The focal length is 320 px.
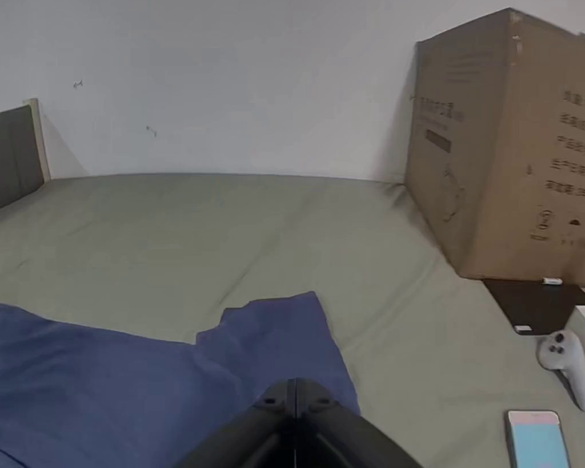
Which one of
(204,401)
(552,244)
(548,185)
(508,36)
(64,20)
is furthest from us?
(64,20)

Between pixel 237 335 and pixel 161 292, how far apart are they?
0.17m

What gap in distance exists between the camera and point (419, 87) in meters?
0.93

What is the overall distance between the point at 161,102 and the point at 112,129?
245mm

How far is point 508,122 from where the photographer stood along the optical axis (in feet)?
1.45

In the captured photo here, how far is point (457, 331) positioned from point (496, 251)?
8.24 inches

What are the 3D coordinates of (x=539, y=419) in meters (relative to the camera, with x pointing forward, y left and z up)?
(0.277, -0.305, -0.224)

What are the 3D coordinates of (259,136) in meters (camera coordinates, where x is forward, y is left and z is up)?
(1.095, 0.116, 0.339)

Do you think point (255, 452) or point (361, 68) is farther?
point (361, 68)

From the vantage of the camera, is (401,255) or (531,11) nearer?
(401,255)

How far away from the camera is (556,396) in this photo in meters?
0.31

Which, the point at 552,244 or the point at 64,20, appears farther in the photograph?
the point at 64,20

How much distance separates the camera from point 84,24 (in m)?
0.92

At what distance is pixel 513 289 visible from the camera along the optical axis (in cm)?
53.3

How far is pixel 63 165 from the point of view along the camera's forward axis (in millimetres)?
1186

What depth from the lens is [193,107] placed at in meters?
1.06

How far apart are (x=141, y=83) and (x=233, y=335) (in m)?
1.04

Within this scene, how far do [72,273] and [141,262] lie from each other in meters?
0.15

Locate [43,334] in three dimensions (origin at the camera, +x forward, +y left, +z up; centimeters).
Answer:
(38.7, 38.4, -15.0)

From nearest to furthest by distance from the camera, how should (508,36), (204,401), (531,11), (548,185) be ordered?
(204,401) < (508,36) < (548,185) < (531,11)

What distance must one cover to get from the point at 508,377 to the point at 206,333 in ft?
1.40

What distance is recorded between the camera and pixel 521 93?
0.41 meters

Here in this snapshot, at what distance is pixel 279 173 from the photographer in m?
1.15
